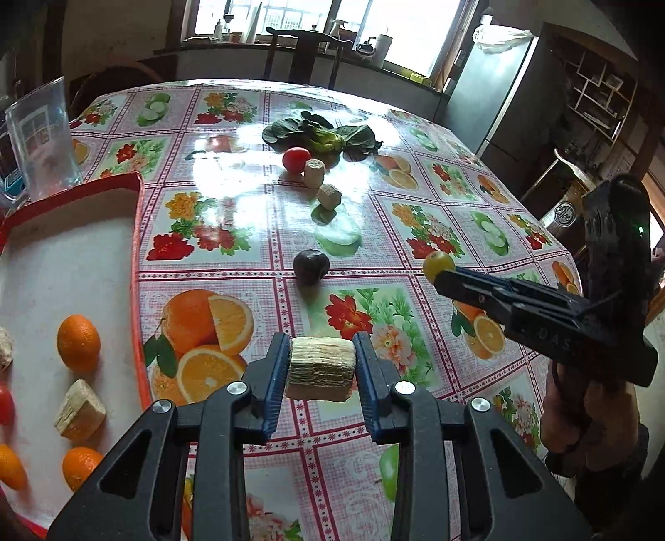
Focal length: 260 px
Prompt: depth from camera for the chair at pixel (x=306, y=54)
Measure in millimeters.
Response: Somewhere near 995 mm.

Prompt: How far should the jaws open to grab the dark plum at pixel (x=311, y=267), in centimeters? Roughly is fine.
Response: 3 cm

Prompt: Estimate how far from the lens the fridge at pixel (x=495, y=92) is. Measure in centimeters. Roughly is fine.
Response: That's 93 cm.

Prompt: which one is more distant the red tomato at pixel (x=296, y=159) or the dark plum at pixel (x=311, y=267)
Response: It would be the red tomato.

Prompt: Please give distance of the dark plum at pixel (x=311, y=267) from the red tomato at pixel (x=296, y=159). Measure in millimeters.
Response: Looks like 147 mm.

